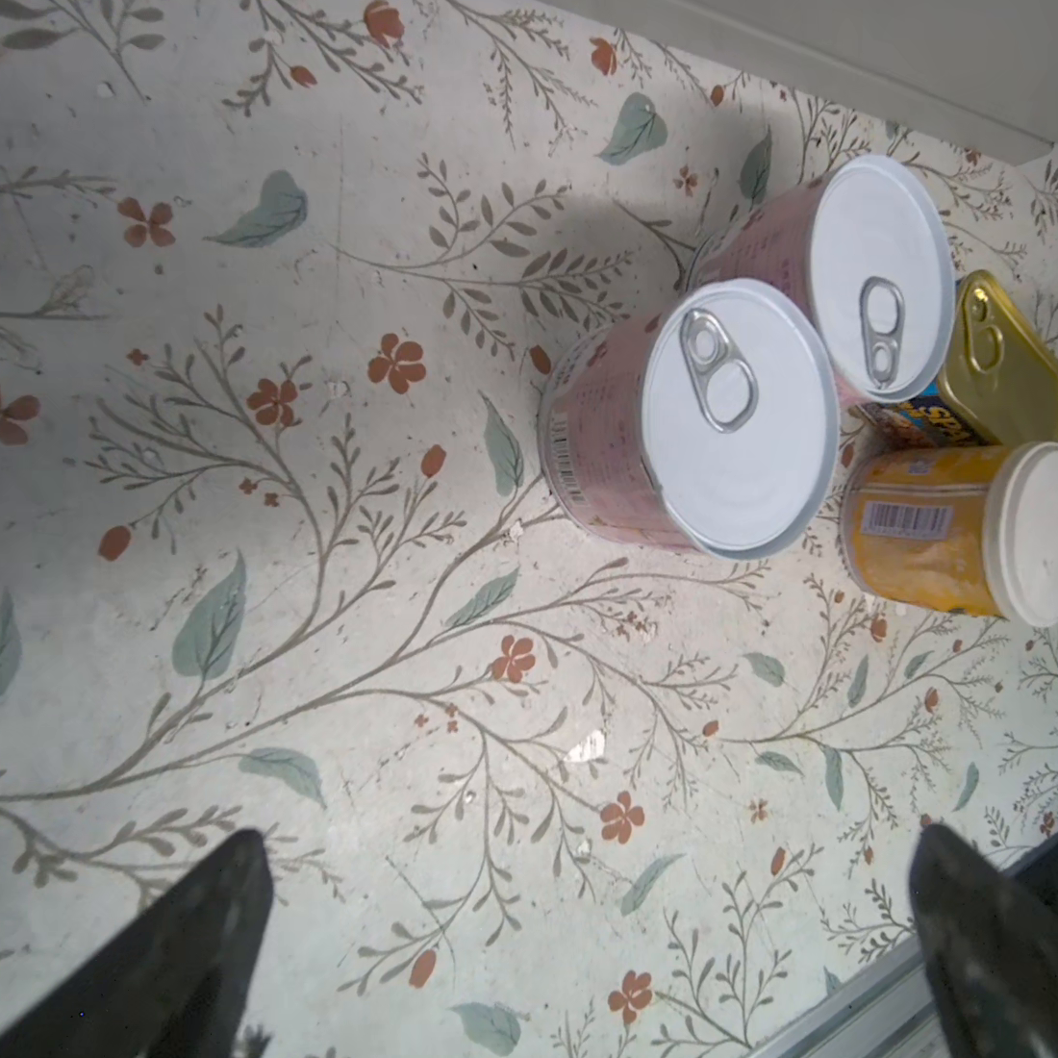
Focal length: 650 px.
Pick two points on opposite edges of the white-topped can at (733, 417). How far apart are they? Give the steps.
Actual size: about 9.1 cm
Edges: (548, 389), (836, 434)
Size in pixels = sqrt((836 - 548)^2 + (434 - 389)^2) = 291 px
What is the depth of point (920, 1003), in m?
0.335
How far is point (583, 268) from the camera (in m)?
0.227
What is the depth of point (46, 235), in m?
0.154
